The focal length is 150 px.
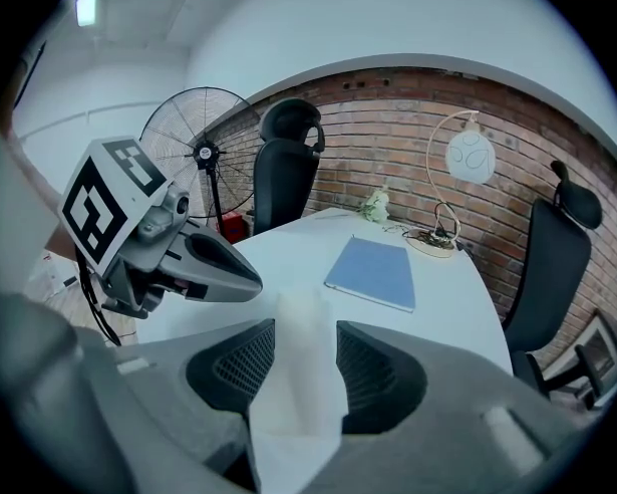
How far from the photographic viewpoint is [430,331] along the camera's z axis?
0.537ft

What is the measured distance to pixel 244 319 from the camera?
186 millimetres

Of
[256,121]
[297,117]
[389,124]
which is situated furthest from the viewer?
[256,121]

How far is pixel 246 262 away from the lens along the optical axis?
0.563 ft

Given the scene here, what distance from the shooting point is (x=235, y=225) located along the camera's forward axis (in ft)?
4.375

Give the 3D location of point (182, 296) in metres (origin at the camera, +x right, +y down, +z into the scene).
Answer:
(-0.211, 0.083, 0.206)

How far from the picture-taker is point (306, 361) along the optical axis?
14.2 centimetres

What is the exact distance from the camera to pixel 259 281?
16.3 cm

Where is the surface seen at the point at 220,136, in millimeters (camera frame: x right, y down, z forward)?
(-930, -1171, 1272)

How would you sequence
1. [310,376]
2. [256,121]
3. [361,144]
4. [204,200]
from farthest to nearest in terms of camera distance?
[204,200] > [256,121] > [361,144] > [310,376]

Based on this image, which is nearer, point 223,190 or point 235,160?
point 235,160

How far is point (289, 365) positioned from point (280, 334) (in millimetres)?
41

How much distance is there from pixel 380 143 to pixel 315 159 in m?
0.321

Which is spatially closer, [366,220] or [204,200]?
[366,220]

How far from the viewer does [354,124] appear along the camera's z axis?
0.594 metres

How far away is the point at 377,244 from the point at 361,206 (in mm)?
408

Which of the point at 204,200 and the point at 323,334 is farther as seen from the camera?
the point at 204,200

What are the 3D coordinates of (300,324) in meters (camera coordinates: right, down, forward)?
(-0.011, 0.101, 0.185)

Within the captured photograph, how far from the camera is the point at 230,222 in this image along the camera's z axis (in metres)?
1.281

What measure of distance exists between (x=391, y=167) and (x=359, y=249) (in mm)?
487

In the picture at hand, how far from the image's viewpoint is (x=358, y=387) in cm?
7.4

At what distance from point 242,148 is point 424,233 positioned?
143.1 centimetres

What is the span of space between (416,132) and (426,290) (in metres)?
0.639
